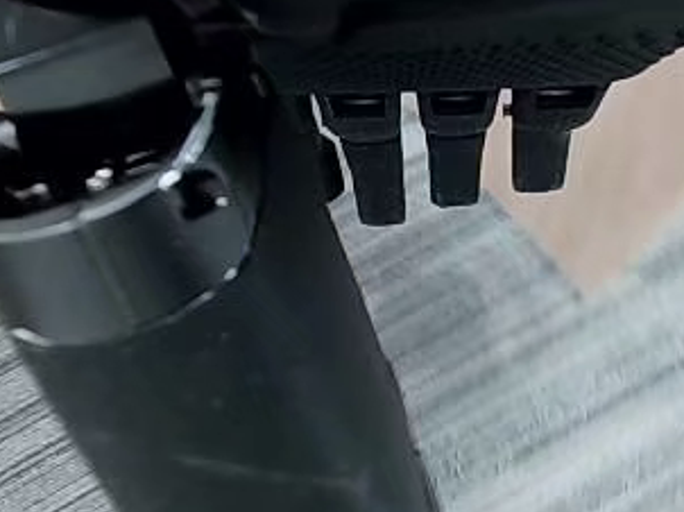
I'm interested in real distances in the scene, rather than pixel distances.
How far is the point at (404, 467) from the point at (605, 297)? The 3D distance between the point at (404, 467) and the point at (605, 297) comes to 49.4 cm.
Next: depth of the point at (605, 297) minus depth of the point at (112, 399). Behind the point at (112, 399), at a greater camera distance, sits the point at (605, 297), by 46.9 cm.
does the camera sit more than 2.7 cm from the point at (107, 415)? yep
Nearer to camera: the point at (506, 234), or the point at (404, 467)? Measured from the camera, the closer of the point at (506, 234) and the point at (404, 467) is the point at (404, 467).
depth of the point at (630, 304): The point at (630, 304) appears at a camera distance of 53.0 cm.
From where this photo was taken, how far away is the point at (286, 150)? From the lens, the point at (286, 150) is about 6.9 cm away.
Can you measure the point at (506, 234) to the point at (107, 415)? From the point at (506, 234) to the point at (107, 415) it is 51.5 cm.
